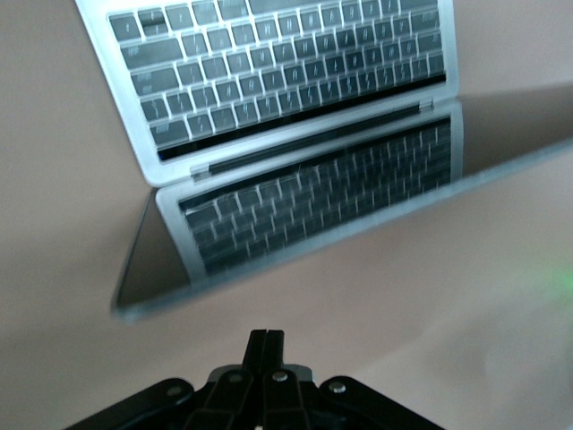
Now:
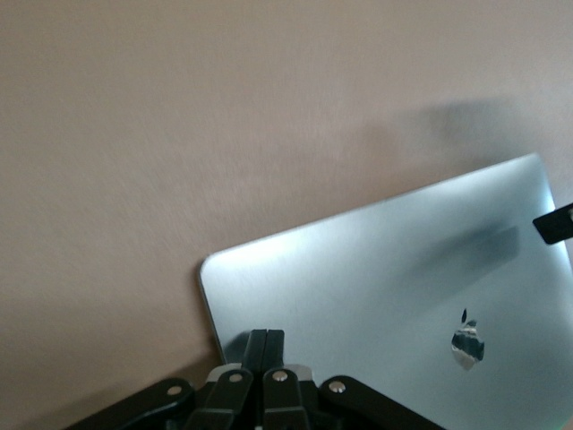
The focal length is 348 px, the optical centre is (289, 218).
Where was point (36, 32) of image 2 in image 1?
out of view
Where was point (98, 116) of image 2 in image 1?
out of view
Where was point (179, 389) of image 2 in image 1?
on the gripper
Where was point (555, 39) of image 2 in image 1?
out of view
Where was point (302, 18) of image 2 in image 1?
out of view
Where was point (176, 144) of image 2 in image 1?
out of view
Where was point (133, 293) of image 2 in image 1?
out of view
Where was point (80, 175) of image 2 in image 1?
out of view
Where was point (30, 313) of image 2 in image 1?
out of view
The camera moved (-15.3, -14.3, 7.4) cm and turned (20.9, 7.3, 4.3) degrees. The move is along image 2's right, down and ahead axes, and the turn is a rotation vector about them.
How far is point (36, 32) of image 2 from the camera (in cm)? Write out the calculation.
Match in image 1: out of view, so can't triangulate
Depth by eye ≈ 13.6 cm
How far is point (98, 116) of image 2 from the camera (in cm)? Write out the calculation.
Match in image 1: out of view, so can't triangulate
Depth by eye ≈ 14.3 cm
